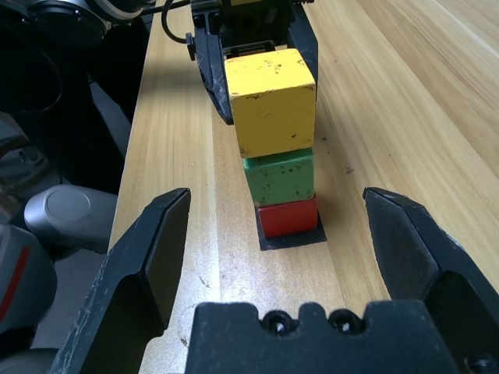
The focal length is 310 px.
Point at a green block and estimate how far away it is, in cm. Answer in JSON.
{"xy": [281, 178], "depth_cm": 18.0}
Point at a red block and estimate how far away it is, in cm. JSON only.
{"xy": [288, 217], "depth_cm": 21.2}
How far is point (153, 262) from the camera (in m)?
0.085
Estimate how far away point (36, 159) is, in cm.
152.8
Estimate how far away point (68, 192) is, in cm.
45.9
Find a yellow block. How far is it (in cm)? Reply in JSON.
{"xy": [272, 106], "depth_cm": 14.5}
